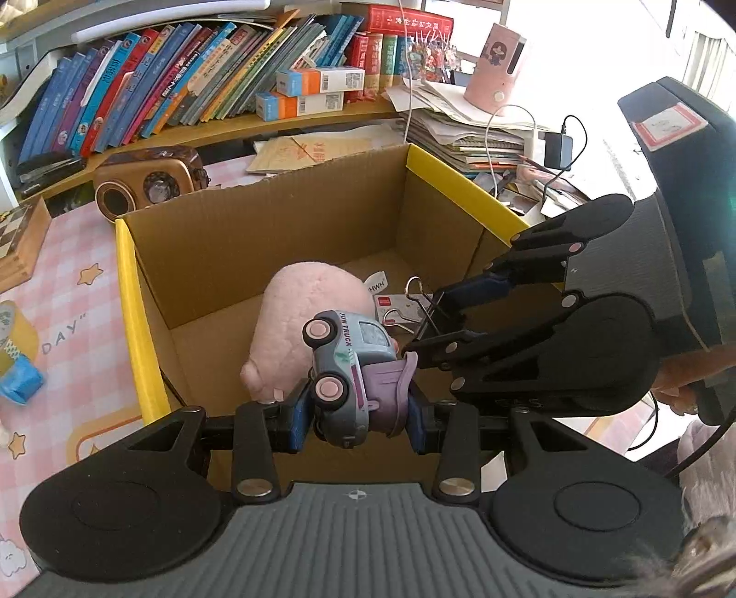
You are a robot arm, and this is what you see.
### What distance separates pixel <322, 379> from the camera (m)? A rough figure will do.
0.12

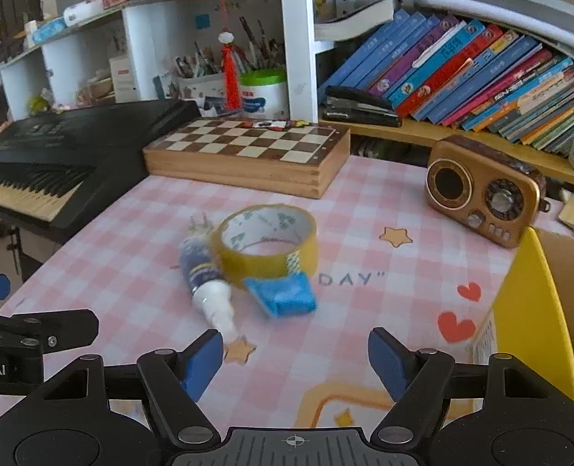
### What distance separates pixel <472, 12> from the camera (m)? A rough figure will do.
0.36

